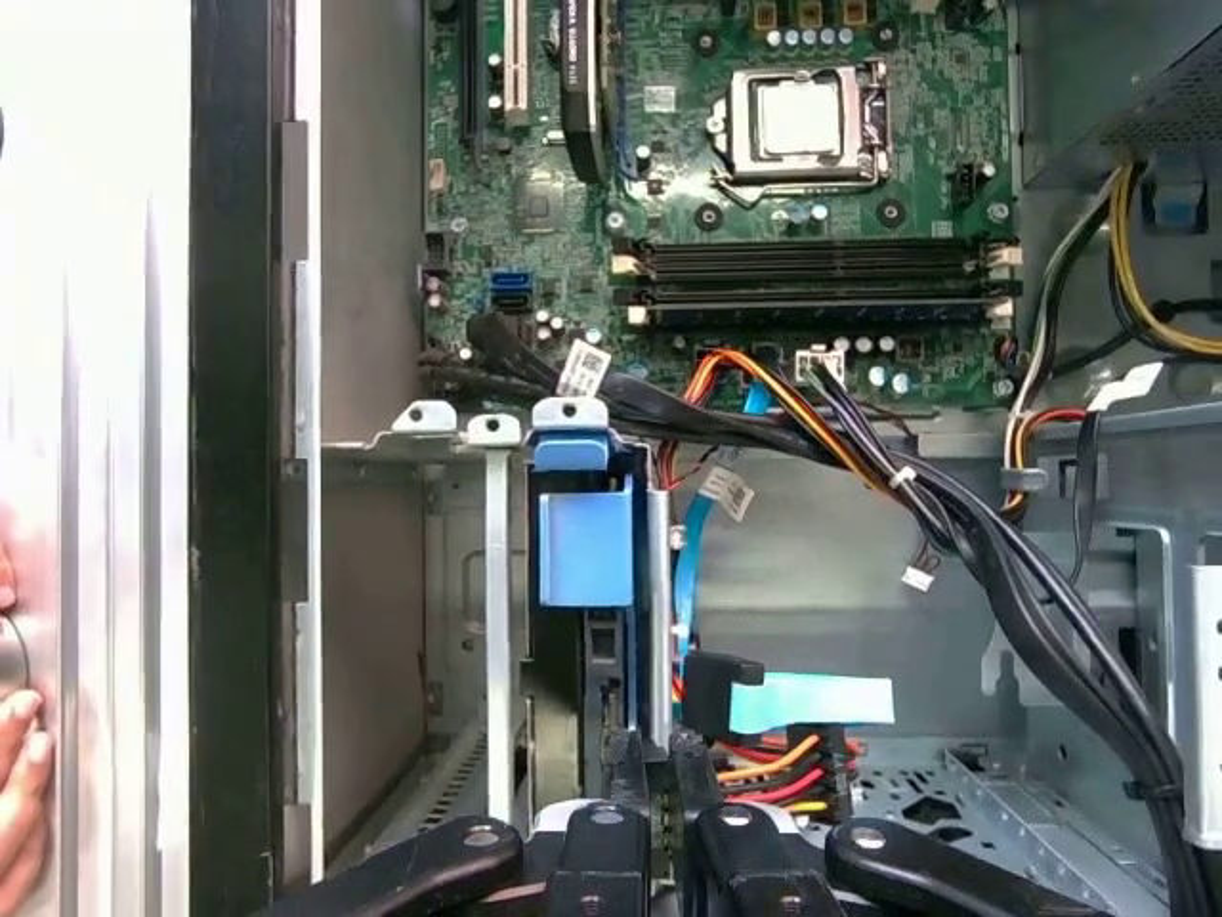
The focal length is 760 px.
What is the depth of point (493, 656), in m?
0.178
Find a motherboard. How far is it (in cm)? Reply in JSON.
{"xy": [669, 180], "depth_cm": 31.5}
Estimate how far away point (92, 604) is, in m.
0.345
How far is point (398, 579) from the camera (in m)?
0.293
